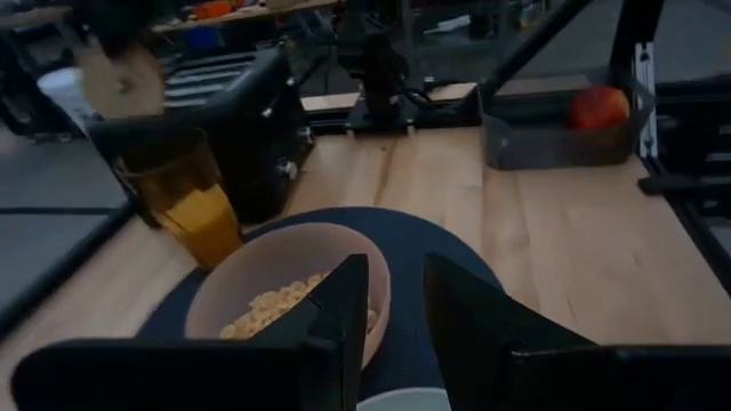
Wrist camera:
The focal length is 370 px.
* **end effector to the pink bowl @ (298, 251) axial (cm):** 25
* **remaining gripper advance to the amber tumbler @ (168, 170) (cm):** 25
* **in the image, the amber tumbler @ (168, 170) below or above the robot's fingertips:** above
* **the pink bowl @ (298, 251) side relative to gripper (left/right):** left
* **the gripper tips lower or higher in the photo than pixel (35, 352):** higher
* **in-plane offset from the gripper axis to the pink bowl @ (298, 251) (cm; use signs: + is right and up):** (-8, -12)
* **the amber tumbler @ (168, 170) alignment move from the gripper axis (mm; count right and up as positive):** (-203, -31)
